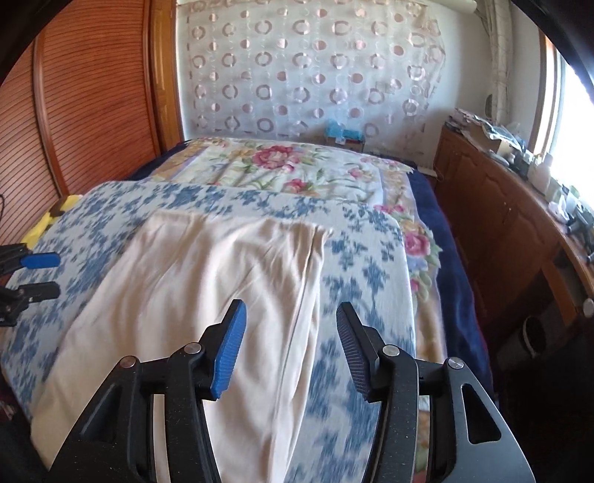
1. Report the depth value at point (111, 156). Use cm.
approx. 81.5 centimetres
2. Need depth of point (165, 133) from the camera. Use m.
approx. 1.158 metres
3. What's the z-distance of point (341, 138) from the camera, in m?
approx. 1.613 metres
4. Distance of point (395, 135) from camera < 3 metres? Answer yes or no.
yes
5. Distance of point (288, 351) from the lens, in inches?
approx. 6.5 inches
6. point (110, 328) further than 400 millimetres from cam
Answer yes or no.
no
